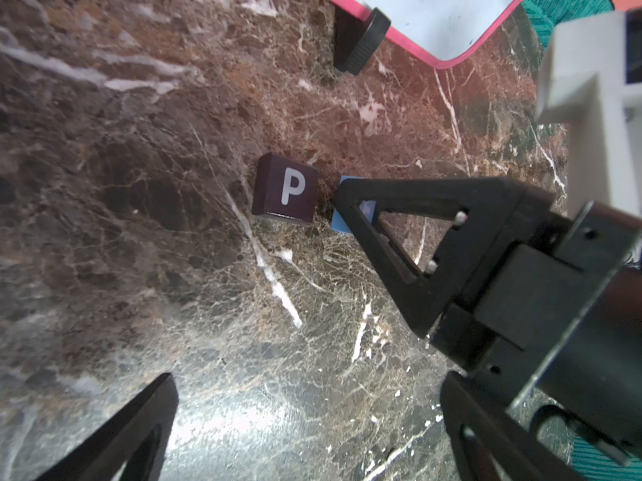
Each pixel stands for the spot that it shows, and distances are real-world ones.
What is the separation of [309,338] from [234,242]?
7.4cm

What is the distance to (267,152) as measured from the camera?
0.471ft

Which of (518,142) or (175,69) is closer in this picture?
(175,69)

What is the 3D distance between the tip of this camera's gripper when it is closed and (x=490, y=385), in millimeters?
59

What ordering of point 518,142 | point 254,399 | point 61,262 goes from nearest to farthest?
point 61,262 → point 254,399 → point 518,142

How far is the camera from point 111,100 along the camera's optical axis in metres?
0.101

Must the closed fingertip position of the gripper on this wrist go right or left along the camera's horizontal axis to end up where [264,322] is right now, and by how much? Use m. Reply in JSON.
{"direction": "left", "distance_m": 0.026}

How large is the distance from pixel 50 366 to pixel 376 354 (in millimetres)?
182

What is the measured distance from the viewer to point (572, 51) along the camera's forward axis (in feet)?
0.361

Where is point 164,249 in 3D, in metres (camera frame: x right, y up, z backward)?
(-0.069, -0.004, -0.115)

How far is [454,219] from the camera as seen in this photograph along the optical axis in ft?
0.370

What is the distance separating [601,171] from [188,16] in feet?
0.586

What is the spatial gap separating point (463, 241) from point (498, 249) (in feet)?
0.037

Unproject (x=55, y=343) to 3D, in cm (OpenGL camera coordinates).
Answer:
(-9.8, -3.5, -9.5)

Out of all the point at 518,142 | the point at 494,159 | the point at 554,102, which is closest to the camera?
the point at 554,102

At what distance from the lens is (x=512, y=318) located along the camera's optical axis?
8.9 cm

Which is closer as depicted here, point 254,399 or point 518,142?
point 254,399

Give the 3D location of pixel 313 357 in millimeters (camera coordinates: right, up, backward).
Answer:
(-5, -68, -169)

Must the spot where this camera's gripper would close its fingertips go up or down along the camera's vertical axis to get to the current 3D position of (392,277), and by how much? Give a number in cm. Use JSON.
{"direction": "up", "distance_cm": 3.3}

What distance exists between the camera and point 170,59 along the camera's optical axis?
113mm

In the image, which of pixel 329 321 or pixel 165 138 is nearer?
pixel 165 138

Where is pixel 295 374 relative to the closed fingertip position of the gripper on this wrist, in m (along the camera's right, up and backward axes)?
(-0.010, -0.026, -0.065)

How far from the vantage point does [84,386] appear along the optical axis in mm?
101

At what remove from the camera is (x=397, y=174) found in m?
0.211

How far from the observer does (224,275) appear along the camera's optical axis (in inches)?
5.22

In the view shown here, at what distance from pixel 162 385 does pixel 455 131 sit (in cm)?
28.9
